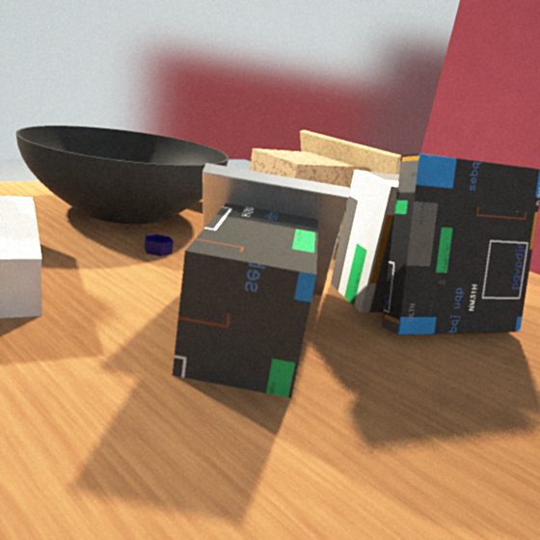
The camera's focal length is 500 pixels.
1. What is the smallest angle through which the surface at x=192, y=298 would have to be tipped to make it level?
approx. 90 deg
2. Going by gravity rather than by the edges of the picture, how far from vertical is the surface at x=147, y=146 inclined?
approx. 17 deg
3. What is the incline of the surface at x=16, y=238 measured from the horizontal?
approx. 0 deg
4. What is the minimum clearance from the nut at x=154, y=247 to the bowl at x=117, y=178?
approx. 1.1 inches
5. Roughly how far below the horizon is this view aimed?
approx. 20 deg
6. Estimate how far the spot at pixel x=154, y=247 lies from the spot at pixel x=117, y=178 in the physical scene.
approx. 2.3 inches
